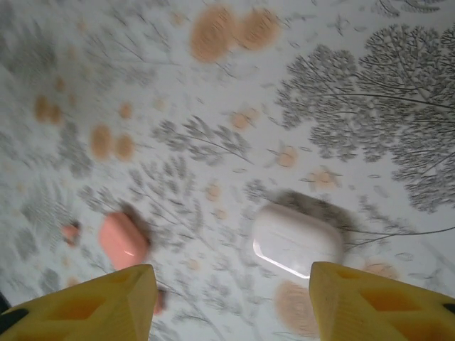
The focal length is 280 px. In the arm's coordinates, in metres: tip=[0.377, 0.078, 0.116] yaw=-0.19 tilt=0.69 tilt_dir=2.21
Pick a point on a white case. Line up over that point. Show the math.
White case: pixel (297, 241)
Where the gripper would land: (306, 228)
Error right in the image: about -0.006 m
Error up in the image: about -0.007 m
Image right, in the arm's axes = (cos(yaw), sin(yaw)) = (cos(-0.19), sin(-0.19)) = (0.982, -0.189)
Image up, in the arm's axes = (-sin(yaw), cos(yaw)) = (0.189, 0.982)
Move = error right * image right + error up * image up = -0.006 * (0.982, -0.189) + (-0.007) * (0.189, 0.982) = (-0.007, -0.006) m
New position = tip + move = (0.377, 0.078) + (-0.007, -0.006) = (0.370, 0.072) m
Distance to move = sqrt((-0.007)^2 + (-0.006)^2) = 0.009 m
Already lined up (within 0.02 m)? 0.009 < 0.02, so yes
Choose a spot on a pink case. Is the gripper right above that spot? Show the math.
Pink case: pixel (122, 241)
Where the gripper would land: (306, 228)
Error right in the image: about -0.174 m
Error up in the image: about -0.027 m
Image right, in the arm's axes = (cos(yaw), sin(yaw)) = (cos(-0.19), sin(-0.19)) = (0.982, -0.189)
Image up, in the arm's axes = (-sin(yaw), cos(yaw)) = (0.189, 0.982)
Move = error right * image right + error up * image up = -0.174 * (0.982, -0.189) + (-0.027) * (0.189, 0.982) = (-0.176, 0.006) m
New position = tip + move = (0.377, 0.078) + (-0.176, 0.006) = (0.201, 0.084) m
Distance to move = sqrt((-0.176)^2 + 0.006^2) = 0.176 m
Lined up (within 0.02 m)? 0.176 >= 0.02, so no
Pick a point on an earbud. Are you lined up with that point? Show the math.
Earbud: pixel (70, 230)
Where the gripper would land: (306, 228)
Error right in the image: about -0.285 m
Error up in the image: about -0.029 m
Image right, in the arm's axes = (cos(yaw), sin(yaw)) = (cos(-0.19), sin(-0.19)) = (0.982, -0.189)
Image up, in the arm's axes = (-sin(yaw), cos(yaw)) = (0.189, 0.982)
Move = error right * image right + error up * image up = -0.285 * (0.982, -0.189) + (-0.029) * (0.189, 0.982) = (-0.285, 0.025) m
New position = tip + move = (0.377, 0.078) + (-0.285, 0.025) = (0.092, 0.103) m
Distance to move = sqrt((-0.285)^2 + 0.025^2) = 0.286 m
Lined up (within 0.02 m)? 0.286 >= 0.02, so no
